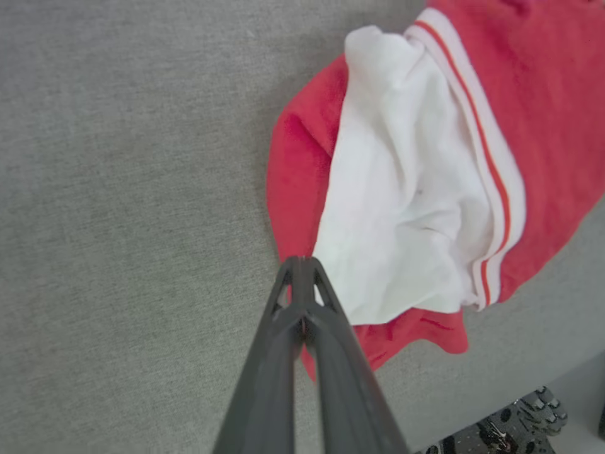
Verify: the point at (581, 336) has smaller depth from the camera than the point at (474, 204). Answer yes or no.
No
Checking: how far is the point at (474, 204) from the point at (581, 336)? Answer in centimeters. Leave out the unit.
18.8
Which is the more faraway one, the point at (480, 277) or the point at (69, 120)?
point at (480, 277)
Quick one: depth of the point at (114, 311)? Answer in centimeters. Leave out the unit.
14.6
Can you measure the point at (480, 277) to the point at (358, 304)? Answer in centimeters. Leave out the unit.
7.0
Straight-line distance, the point at (114, 311) to the point at (205, 198)? Answer in centimeters. Leave out the unit.
6.9
